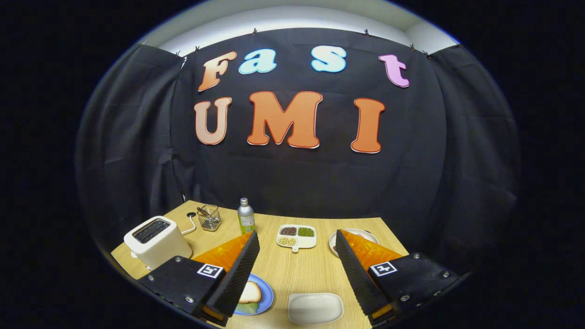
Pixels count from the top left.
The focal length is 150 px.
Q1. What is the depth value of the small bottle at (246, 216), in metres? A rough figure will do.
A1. about 0.51m

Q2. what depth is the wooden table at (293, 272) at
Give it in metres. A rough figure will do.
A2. about 0.37m

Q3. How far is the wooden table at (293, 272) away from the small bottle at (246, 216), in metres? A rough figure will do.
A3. about 0.28m

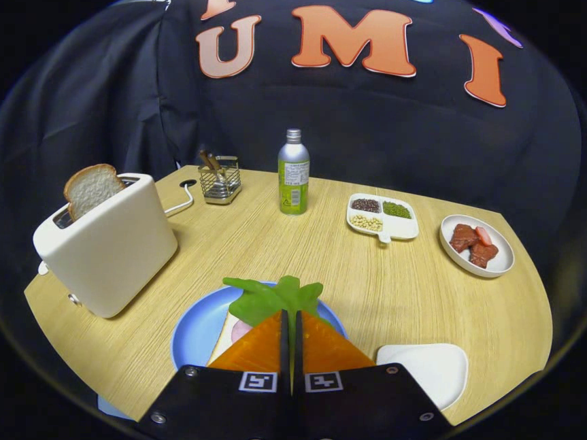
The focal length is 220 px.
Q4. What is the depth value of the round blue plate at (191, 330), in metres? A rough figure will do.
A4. about 0.21m

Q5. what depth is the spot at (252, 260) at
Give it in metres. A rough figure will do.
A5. about 0.36m

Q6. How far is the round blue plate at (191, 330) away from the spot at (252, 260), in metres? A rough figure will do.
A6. about 0.17m

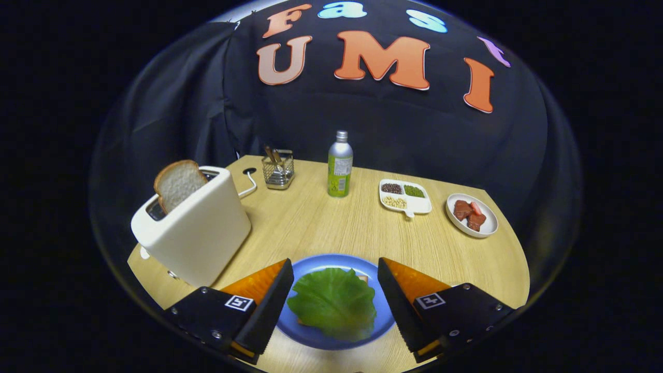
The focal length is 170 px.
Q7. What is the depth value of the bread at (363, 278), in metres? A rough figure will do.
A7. about 0.25m

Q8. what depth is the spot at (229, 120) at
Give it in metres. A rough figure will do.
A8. about 0.71m

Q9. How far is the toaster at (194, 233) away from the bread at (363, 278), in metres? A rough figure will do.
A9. about 0.27m

